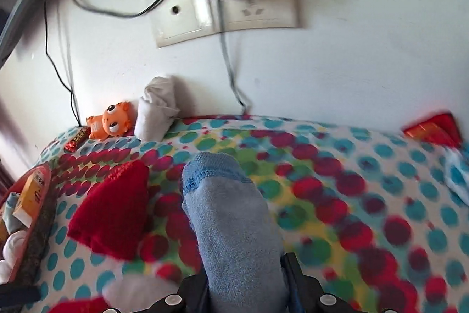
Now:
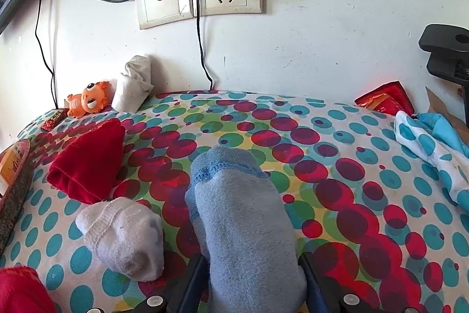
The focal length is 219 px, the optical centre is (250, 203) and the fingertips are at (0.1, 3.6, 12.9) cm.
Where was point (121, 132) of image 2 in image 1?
[144, 176]
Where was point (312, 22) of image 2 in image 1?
[356, 38]
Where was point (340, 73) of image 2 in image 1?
[386, 98]
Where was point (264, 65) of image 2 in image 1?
[302, 88]
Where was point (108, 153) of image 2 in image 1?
[131, 205]
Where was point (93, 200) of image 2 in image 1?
[119, 258]
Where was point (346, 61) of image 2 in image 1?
[393, 85]
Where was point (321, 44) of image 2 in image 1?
[366, 64]
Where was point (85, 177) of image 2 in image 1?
[108, 237]
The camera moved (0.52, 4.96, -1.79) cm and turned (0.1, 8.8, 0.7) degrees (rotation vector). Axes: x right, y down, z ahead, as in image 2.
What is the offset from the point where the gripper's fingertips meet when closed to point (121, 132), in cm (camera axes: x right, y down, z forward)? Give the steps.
In image 1: (144, 176)
Lens distortion: too large to triangulate
Depth by eye ≈ 17.5 cm
Right of the camera ≈ -12.4 cm
Down from the camera ≈ -6.7 cm
From the fingertips = (right, down, depth) - fingertips = (-12.4, -6.7, 17.5) - (0.1, 3.6, 12.9) = (-12.5, -10.3, 4.6) cm
Between the fingers? no
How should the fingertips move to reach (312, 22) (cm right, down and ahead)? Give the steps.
In image 1: (356, 38)
Lens distortion: too large to triangulate
Depth by eye ≈ 18.6 cm
Right of the camera ≈ 7.4 cm
Down from the camera ≈ -21.6 cm
From the fingertips = (right, down, depth) - fingertips = (7.4, -21.6, 18.6) - (0.1, 3.6, 12.9) = (7.3, -25.2, 5.7) cm
Between the fingers? no
